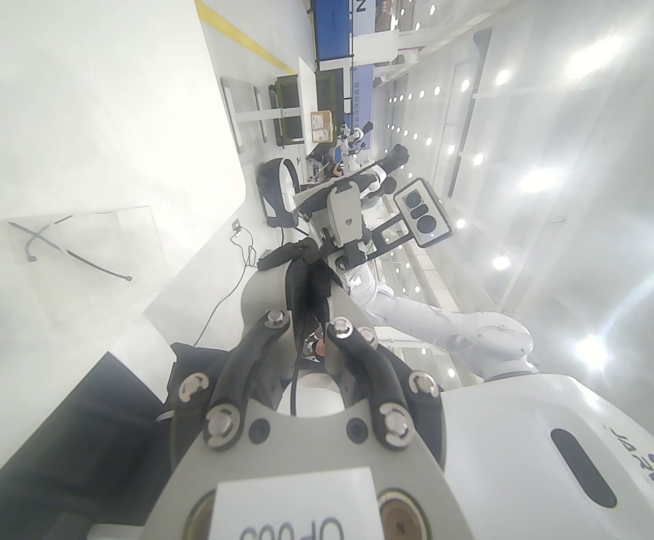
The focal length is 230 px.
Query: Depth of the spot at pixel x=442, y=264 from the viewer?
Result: About 540.1 cm
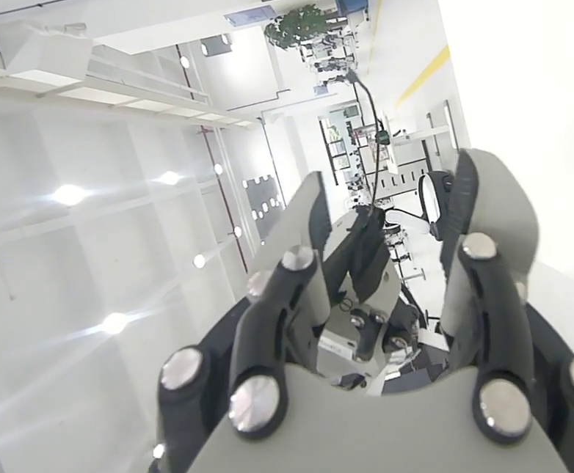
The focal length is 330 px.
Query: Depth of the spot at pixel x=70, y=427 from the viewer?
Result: About 493.6 cm
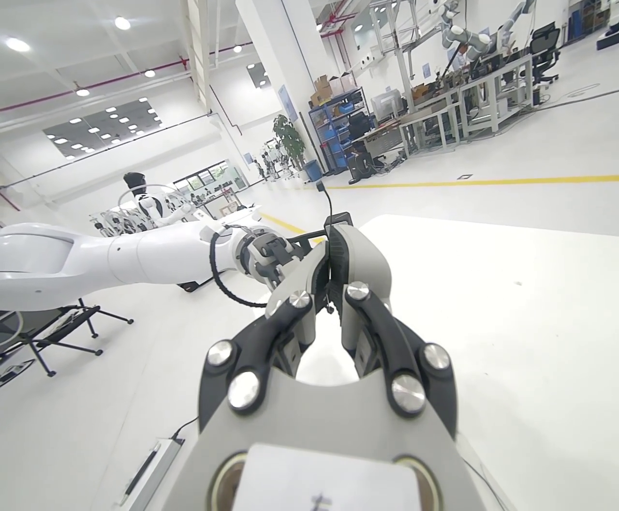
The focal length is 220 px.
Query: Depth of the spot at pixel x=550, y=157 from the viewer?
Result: About 205.3 cm
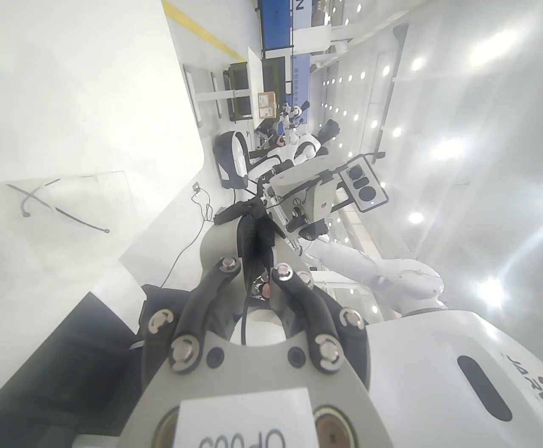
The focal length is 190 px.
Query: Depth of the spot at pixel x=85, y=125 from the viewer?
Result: About 24.2 cm
